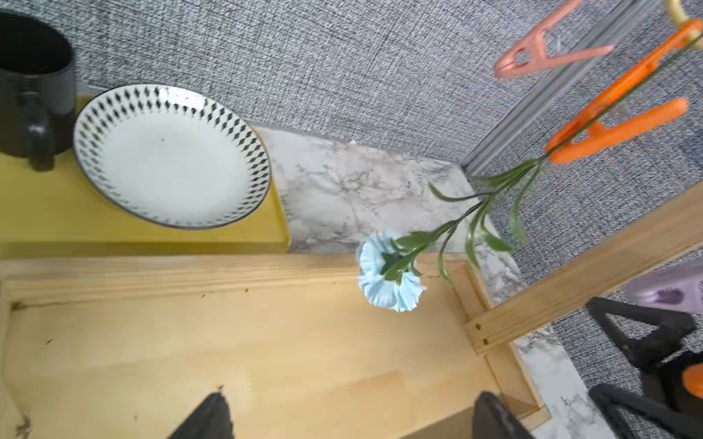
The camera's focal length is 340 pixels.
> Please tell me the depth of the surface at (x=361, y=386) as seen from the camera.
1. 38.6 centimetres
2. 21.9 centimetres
1
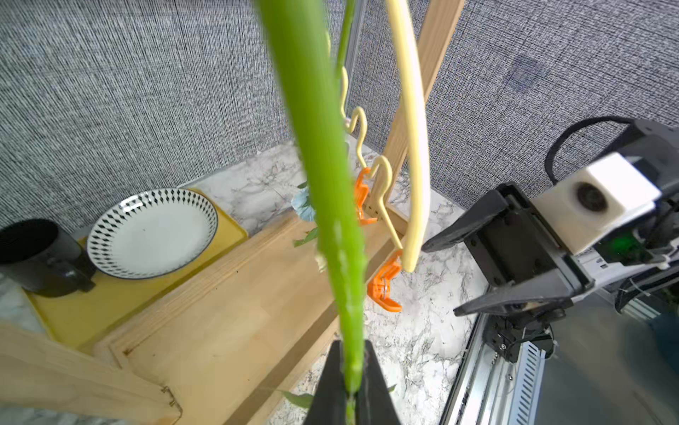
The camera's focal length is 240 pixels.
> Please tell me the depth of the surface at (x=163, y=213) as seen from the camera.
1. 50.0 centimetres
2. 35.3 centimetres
1
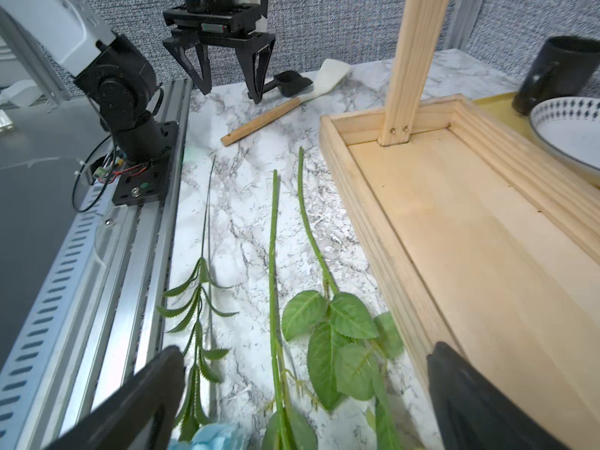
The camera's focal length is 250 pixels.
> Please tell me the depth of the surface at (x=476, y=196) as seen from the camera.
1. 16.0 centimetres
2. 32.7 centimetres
2
